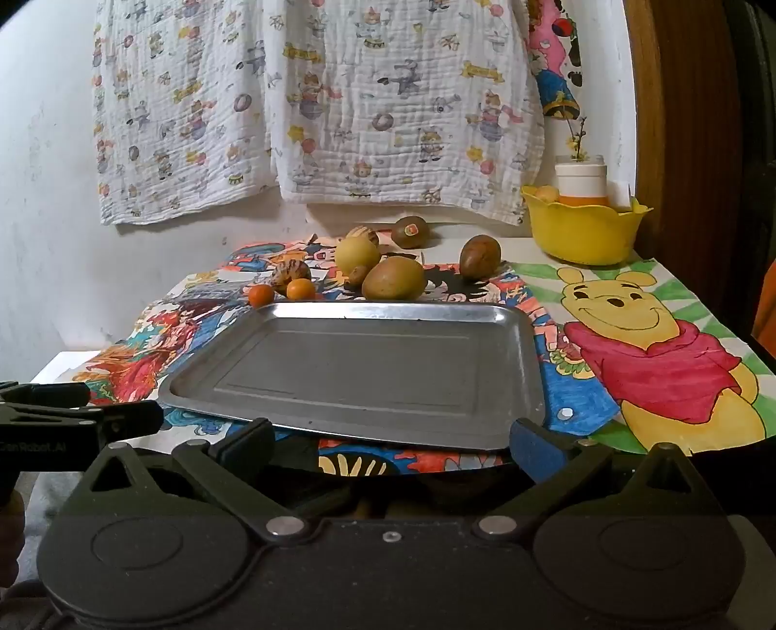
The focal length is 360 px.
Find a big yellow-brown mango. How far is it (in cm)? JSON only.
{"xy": [394, 278], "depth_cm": 38.9}
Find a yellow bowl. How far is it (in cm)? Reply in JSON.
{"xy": [582, 230], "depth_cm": 43.6}
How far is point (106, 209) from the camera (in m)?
0.64
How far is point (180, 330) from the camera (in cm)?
39.3
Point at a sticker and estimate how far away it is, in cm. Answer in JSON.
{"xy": [410, 232], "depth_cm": 58.6}
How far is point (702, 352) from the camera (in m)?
0.27
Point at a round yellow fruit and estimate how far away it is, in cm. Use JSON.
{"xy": [357, 254], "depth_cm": 47.9}
